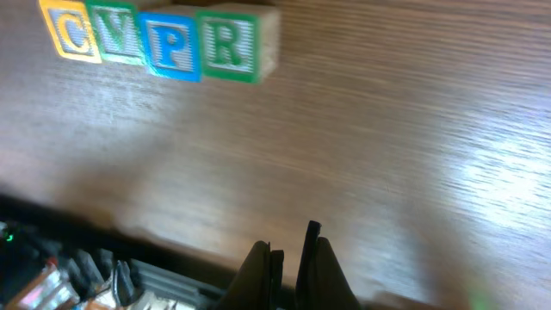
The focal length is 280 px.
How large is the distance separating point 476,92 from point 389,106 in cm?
3.9

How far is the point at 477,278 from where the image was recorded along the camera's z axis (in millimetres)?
195

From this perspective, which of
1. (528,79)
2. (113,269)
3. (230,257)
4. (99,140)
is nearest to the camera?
(528,79)

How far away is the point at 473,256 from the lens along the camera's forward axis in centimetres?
18.6

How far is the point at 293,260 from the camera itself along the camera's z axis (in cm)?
24.6

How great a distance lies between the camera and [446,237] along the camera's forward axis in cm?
18.4

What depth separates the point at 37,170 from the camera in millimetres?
292

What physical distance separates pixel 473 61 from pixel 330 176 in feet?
0.322

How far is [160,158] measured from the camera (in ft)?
0.737

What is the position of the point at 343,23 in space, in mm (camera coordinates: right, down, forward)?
(34, -63, 134)

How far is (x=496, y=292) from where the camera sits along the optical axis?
0.197 meters

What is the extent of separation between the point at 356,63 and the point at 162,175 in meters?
0.177

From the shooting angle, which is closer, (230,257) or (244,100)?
(244,100)

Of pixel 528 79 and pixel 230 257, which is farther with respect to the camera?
pixel 230 257

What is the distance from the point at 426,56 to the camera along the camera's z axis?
0.432 ft

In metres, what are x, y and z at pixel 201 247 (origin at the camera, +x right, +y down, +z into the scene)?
(-0.071, 0.093, 0.277)

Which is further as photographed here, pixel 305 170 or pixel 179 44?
pixel 305 170

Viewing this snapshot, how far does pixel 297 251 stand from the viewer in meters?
0.237

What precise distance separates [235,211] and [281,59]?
0.132 m

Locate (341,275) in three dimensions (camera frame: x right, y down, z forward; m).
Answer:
(0.016, 0.029, 0.066)

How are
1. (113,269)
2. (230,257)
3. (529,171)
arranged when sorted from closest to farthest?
(529,171) < (230,257) < (113,269)

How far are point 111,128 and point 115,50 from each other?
98 millimetres

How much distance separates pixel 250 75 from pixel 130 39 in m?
0.064
